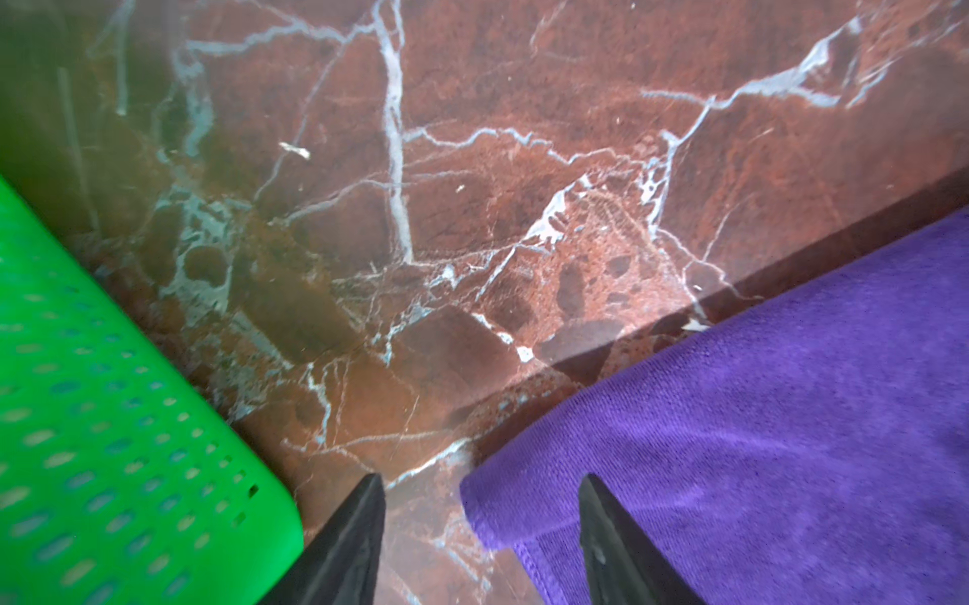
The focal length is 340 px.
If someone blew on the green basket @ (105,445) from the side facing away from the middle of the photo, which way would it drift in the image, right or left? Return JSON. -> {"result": "right"}
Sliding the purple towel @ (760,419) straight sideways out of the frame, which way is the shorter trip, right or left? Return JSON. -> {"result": "right"}
